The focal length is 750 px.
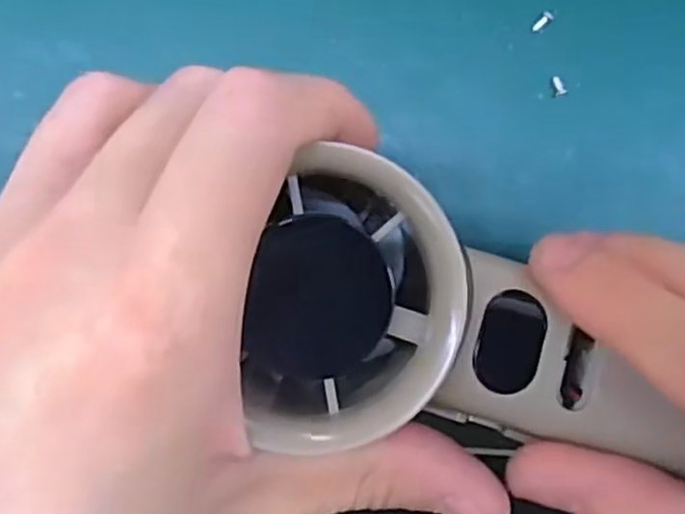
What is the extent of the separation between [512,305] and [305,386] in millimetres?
44

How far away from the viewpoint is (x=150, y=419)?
0.403 ft

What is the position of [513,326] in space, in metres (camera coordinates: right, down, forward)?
(0.035, 0.014, 0.154)

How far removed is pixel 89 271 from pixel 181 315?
0.02m

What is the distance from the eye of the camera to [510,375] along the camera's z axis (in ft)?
0.50

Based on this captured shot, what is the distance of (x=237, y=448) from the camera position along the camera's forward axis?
5.52 inches

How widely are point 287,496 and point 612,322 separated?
0.233 ft

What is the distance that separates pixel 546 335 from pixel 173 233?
77mm

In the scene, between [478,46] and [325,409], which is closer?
[325,409]

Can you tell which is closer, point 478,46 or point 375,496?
point 375,496

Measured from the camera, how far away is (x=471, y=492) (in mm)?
156

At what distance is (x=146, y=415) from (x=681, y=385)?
3.43 inches

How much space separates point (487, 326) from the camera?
15.4 centimetres

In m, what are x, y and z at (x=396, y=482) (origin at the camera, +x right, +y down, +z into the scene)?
(0.011, 0.044, 0.156)

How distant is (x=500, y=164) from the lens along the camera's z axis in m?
0.20

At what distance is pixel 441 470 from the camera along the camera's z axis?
0.510ft

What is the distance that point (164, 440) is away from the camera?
0.411 feet

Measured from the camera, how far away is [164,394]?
0.12 metres

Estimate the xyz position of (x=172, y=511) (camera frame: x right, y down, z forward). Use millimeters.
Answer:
(-28, 42, 134)
